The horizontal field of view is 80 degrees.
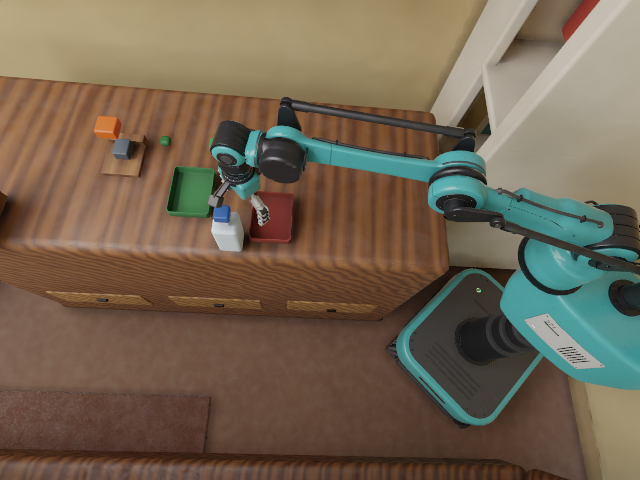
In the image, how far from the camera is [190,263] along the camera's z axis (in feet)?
3.37

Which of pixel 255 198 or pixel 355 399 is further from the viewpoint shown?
pixel 355 399

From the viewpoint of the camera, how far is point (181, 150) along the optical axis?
1088 mm

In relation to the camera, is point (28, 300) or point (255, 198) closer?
point (255, 198)

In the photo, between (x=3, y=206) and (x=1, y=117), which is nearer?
(x=3, y=206)

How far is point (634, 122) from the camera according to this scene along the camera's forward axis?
35.04 inches

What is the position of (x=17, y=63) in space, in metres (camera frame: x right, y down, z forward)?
(-1.140, -0.665, 1.428)

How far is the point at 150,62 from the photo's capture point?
1.40 meters

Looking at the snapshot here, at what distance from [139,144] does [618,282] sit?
129.0 cm

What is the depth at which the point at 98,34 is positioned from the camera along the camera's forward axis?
4.256ft

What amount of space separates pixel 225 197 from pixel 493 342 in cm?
103.3

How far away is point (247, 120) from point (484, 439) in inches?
64.55

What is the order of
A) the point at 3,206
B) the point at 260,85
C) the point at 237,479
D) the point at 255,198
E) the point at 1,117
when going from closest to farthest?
the point at 255,198 → the point at 3,206 → the point at 1,117 → the point at 237,479 → the point at 260,85

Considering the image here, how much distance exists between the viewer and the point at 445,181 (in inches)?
25.95

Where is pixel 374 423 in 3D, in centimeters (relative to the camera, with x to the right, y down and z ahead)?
(23.7, 79.9, 165.0)

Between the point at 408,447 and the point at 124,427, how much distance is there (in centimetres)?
118.7

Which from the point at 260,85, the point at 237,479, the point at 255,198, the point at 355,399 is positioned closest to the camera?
the point at 255,198

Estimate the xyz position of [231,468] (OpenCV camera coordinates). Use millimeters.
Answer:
(-309, 798, 1323)

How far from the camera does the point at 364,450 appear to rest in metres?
1.61

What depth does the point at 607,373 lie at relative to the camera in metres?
0.94

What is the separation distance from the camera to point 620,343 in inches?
34.20

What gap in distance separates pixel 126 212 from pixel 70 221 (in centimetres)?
13.8

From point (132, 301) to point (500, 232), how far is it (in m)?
1.50
